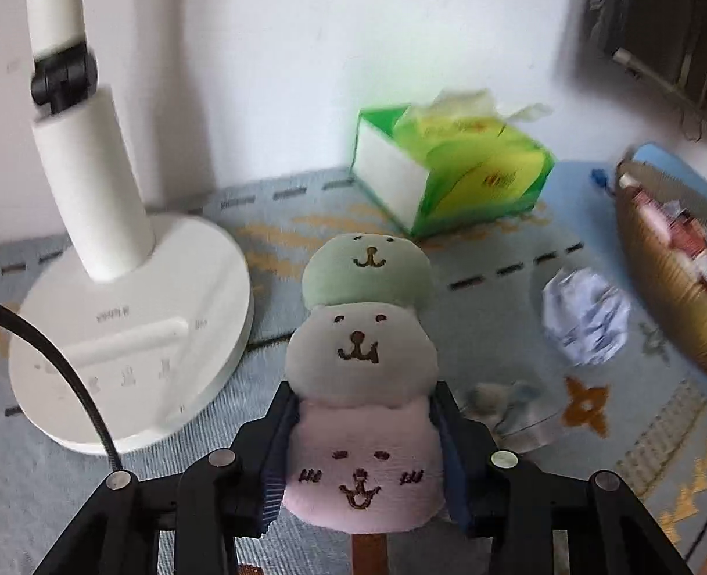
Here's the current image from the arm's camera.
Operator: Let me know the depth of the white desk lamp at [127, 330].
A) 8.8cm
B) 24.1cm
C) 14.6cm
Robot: C
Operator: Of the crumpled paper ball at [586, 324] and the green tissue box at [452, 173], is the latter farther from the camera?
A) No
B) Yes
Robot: B
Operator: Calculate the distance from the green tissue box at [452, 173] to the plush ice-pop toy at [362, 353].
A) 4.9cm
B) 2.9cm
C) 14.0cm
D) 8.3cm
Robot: C
